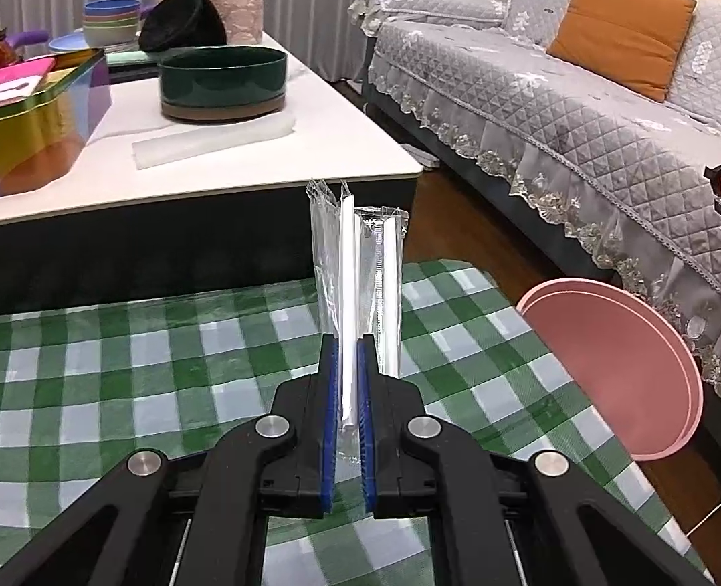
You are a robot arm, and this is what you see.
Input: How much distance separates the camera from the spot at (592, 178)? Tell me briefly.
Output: Somewhere near 68.9 cm.
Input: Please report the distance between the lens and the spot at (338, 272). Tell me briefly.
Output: 14.0 cm from the camera.
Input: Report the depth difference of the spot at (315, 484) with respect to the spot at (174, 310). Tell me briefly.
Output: Close to -23.4 cm.
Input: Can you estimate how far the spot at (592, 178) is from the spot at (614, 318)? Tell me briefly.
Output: 36.6 cm
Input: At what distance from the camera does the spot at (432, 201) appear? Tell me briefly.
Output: Looks like 112.0 cm.
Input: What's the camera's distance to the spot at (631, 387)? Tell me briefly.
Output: About 45.1 cm from the camera.
